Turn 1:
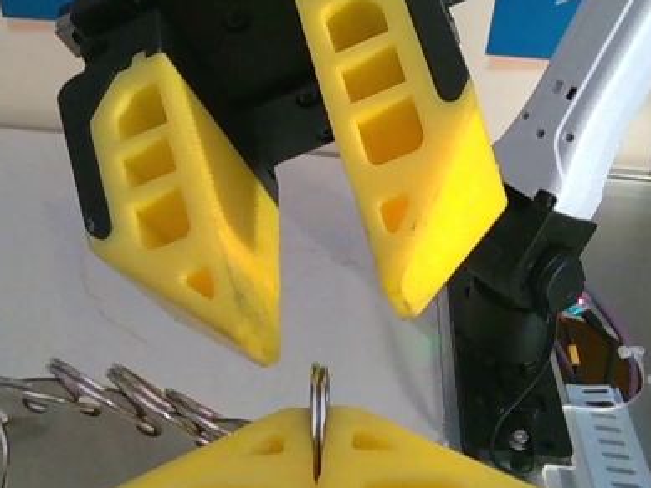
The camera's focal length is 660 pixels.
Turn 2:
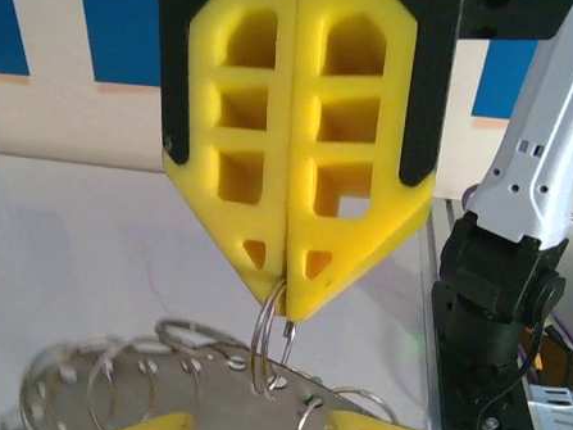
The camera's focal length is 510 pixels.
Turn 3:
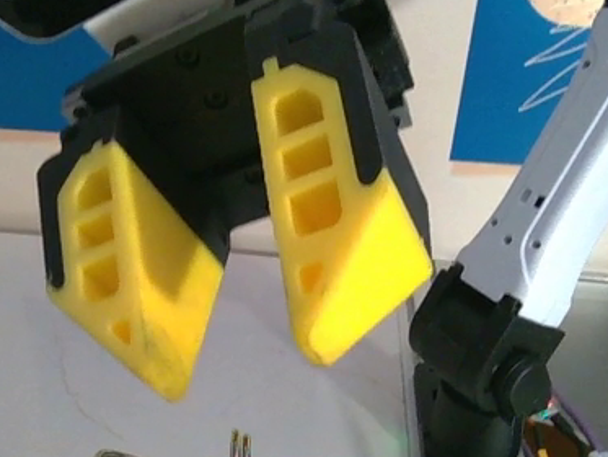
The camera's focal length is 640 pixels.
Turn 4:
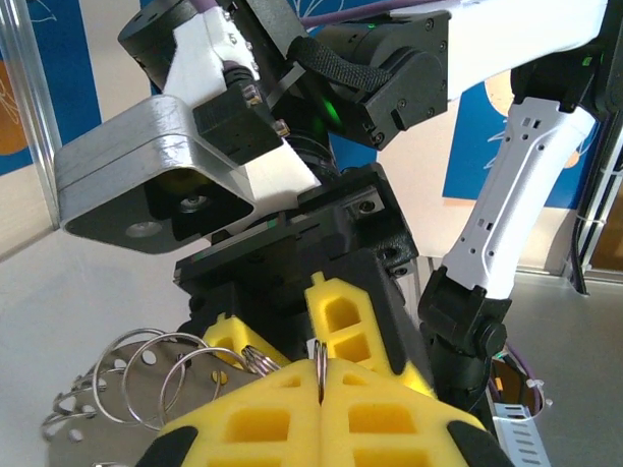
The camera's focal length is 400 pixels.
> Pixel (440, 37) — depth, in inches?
It's roughly 8.5 inches from the lens.
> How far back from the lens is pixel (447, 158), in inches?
Close to 26.8 inches.
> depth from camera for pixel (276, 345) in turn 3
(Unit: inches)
The camera is 24.0 inches from pixel (276, 345) in turn 3.
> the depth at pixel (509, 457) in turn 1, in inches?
Depth: 16.7 inches.
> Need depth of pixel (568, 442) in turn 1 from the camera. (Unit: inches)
It's about 17.3 inches away.
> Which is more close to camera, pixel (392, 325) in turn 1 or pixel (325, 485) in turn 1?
The closer one is pixel (325, 485) in turn 1.
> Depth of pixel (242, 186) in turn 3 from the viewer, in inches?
7.7 inches or so.
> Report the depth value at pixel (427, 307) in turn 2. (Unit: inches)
21.2 inches, roughly.
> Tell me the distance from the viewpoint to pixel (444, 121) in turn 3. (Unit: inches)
27.9 inches from the camera.
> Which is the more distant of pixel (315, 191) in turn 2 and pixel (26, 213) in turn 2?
The farther one is pixel (26, 213) in turn 2.
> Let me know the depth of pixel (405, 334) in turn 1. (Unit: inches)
20.5 inches, roughly.
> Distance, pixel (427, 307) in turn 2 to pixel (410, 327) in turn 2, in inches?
About 1.5 inches.
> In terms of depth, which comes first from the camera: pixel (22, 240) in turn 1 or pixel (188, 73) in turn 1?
Pixel (188, 73) in turn 1 is closer.
